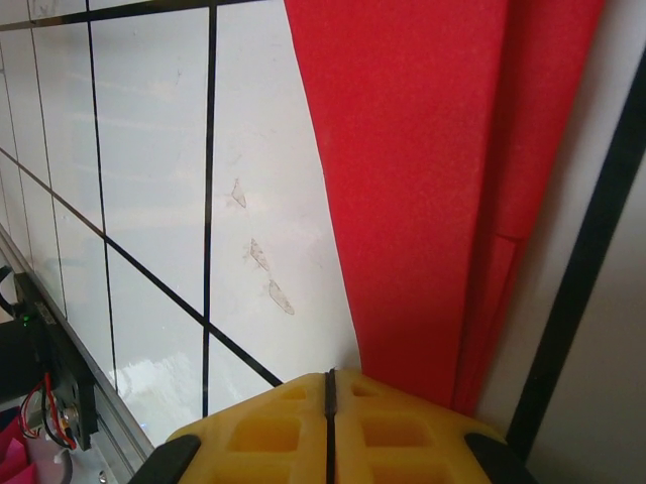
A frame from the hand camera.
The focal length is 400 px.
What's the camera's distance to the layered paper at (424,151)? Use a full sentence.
The depth of the layered paper at (424,151) is 64 millimeters.
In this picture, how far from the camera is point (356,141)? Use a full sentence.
The camera is separated from point (356,141) by 72 millimeters.
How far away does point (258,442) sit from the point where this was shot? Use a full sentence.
The distance from the camera to point (258,442) is 72 millimeters.
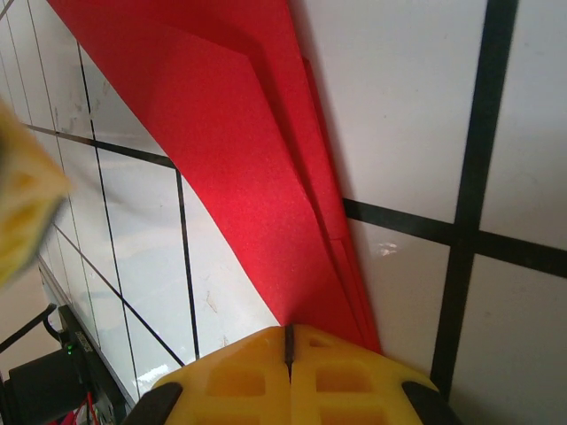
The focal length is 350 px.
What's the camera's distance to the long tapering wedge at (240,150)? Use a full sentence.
The depth of the long tapering wedge at (240,150) is 84 millimeters.
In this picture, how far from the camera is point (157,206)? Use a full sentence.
The camera is separated from point (157,206) by 150 millimeters.
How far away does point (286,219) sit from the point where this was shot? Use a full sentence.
The distance from the camera to point (286,219) is 81 millimeters.
